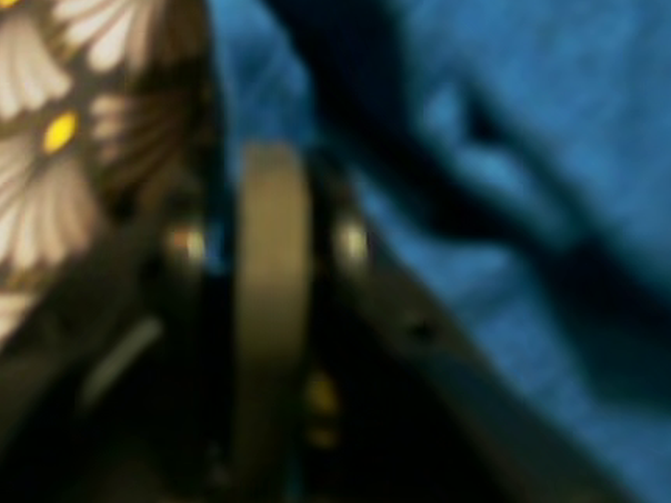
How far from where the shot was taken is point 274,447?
0.338ft

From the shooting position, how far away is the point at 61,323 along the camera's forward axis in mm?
83

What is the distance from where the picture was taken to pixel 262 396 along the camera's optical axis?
0.330ft

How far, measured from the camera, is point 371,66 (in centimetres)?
13.5

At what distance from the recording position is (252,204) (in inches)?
3.98

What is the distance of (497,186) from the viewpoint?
0.447 feet

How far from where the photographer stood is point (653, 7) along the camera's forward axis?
5.86 inches

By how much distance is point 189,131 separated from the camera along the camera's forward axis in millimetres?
150

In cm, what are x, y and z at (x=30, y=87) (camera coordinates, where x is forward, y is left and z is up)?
(14.3, 5.4, 2.9)

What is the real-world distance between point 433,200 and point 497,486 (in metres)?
0.08

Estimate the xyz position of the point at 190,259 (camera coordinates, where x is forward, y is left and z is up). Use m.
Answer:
(0.097, 0.017, -0.001)

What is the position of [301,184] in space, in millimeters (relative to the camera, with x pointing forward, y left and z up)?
(104, 5, 8)

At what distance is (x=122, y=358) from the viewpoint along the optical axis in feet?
0.27
